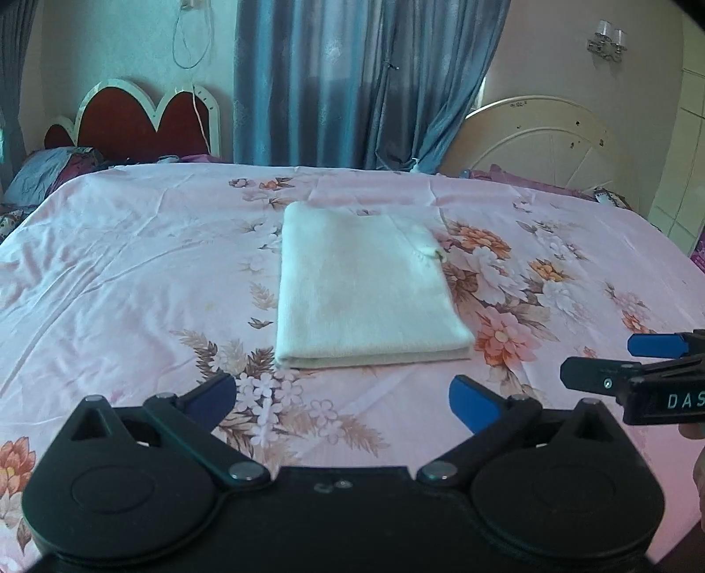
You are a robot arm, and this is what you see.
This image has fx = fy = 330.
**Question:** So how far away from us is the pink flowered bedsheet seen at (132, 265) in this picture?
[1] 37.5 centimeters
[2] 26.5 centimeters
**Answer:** 1

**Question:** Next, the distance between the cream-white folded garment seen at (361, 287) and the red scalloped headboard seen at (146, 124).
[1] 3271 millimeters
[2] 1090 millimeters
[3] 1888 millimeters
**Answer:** 3

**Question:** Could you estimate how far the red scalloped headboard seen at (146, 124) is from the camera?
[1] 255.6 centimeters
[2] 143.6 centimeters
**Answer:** 2

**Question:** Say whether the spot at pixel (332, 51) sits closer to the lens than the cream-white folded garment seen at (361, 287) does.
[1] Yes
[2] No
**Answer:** 2

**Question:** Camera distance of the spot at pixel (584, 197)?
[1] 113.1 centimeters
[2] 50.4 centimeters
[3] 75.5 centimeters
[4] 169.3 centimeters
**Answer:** 4

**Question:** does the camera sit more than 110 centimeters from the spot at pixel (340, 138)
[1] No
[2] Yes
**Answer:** 2

